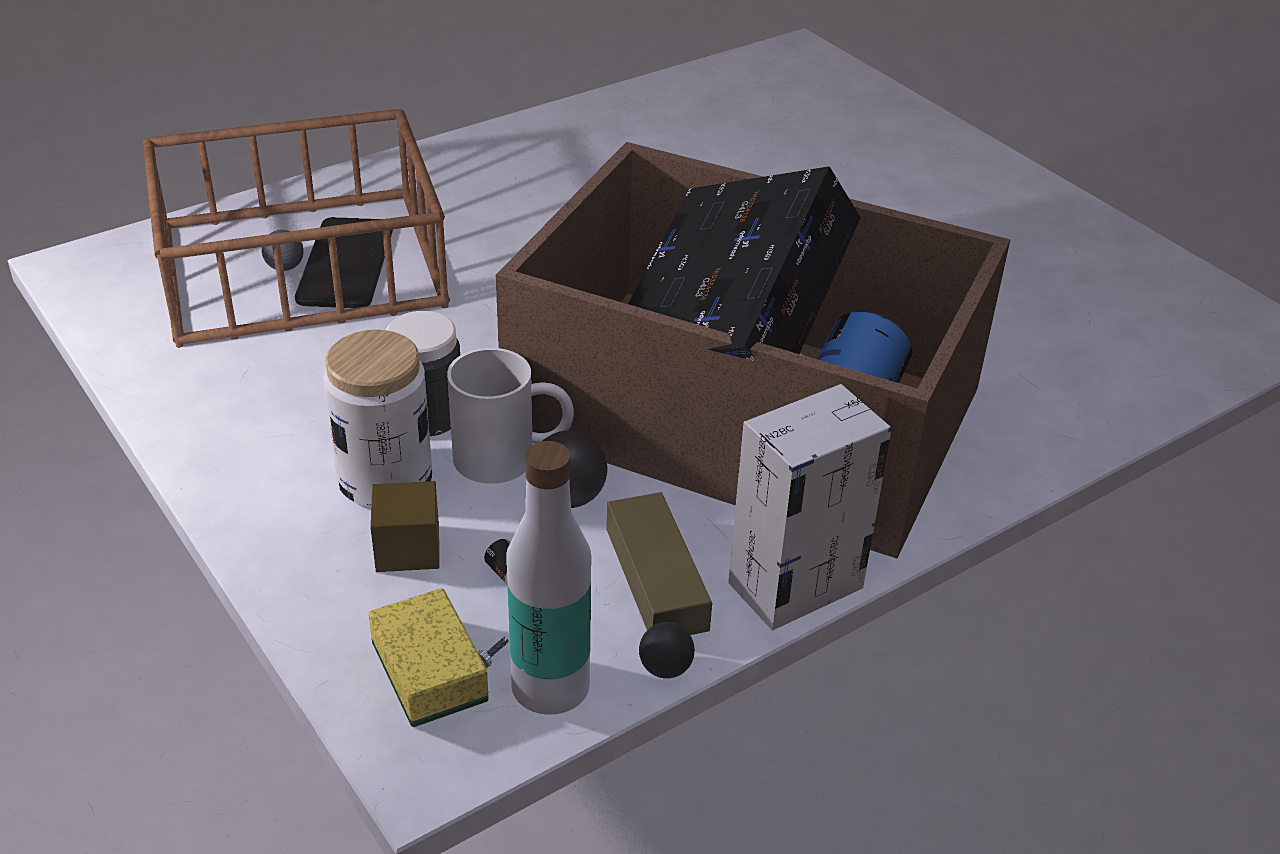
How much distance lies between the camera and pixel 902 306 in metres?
1.41

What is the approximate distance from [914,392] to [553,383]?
32.8 centimetres

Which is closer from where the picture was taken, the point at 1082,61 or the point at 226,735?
the point at 226,735

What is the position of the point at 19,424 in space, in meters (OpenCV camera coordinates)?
(-1.021, -0.004, 2.453)

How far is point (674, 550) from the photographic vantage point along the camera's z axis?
47.62 inches

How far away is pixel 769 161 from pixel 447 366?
24.19 inches

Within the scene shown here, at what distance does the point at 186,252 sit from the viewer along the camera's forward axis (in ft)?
4.57

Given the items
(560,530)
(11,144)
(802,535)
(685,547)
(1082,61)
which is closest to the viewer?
(560,530)

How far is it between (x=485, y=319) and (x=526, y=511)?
0.52 metres

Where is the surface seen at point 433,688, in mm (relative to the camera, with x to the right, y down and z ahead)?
(-151, 191, 1090)

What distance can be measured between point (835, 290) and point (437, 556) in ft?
1.55

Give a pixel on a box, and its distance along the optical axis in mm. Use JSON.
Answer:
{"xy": [752, 258], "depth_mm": 1262}

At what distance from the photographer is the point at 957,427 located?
1.38 m

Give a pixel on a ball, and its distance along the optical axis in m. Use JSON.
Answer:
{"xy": [666, 650], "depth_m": 1.122}

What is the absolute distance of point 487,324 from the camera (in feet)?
4.92

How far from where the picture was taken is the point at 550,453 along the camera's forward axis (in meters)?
1.00

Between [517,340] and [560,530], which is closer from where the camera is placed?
[560,530]

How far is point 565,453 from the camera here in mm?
997

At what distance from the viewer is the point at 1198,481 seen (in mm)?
2429
